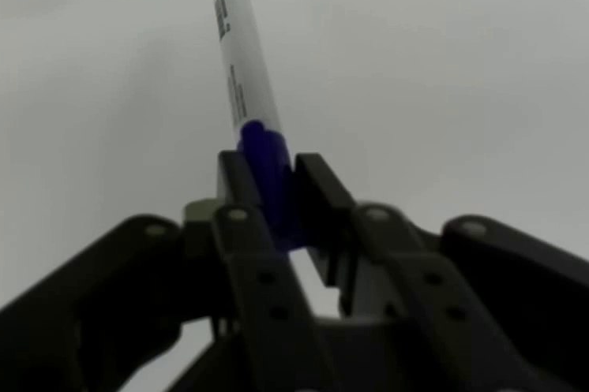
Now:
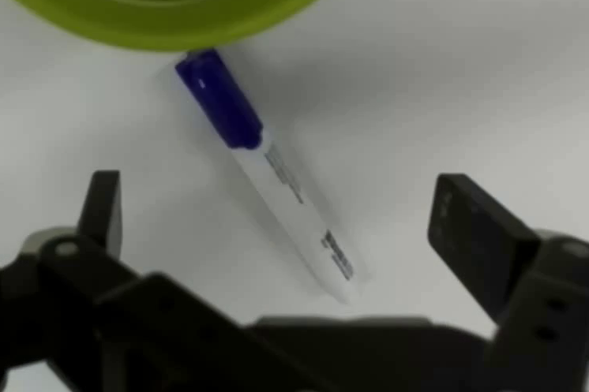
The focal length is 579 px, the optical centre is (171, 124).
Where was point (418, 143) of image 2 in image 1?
[305, 72]
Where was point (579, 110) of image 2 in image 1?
[402, 60]
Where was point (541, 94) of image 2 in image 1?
[378, 46]
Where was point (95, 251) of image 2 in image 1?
on the gripper
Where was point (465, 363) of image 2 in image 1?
on the gripper
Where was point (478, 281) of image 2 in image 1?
on the gripper
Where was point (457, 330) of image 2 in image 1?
on the gripper
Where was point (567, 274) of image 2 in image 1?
on the gripper
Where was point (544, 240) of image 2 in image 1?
on the gripper
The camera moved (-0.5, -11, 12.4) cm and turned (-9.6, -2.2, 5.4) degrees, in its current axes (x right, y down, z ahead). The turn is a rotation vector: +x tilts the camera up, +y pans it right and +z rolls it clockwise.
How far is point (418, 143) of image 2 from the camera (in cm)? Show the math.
Same point in image 1: (305, 72)
Lens distortion: small
Corrected for the turn = (305, 72) rotated by (9.6, 2.2, -5.4) degrees = (323, -43)
Disparity in y = -43 - 143 = -186 px
Pixels from centre = -43 - 124 = -167 px
Depth = (focal length * move down - pixels from centre * move ahead) / disparity = (579 * (-11) - (-167) * 12.4) / (-186) = (-6369 - (-2070.8)) / (-186) = -4298.2 / (-186) = 23.1 cm
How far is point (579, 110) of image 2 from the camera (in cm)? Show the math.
Same point in image 1: (402, 60)
Lens distortion: small
Corrected for the turn = (402, 60) rotated by (9.6, 2.2, -5.4) degrees = (425, -67)
Disparity in y = -67 - 110 = -177 px
Pixels from centre = -67 - 124 = -191 px
Depth = (focal length * move down - pixels from centre * move ahead) / disparity = (579 * (-11) - (-191) * 12.4) / (-177) = (-6369 - (-2368.4)) / (-177) = -4000.6 / (-177) = 22.6 cm
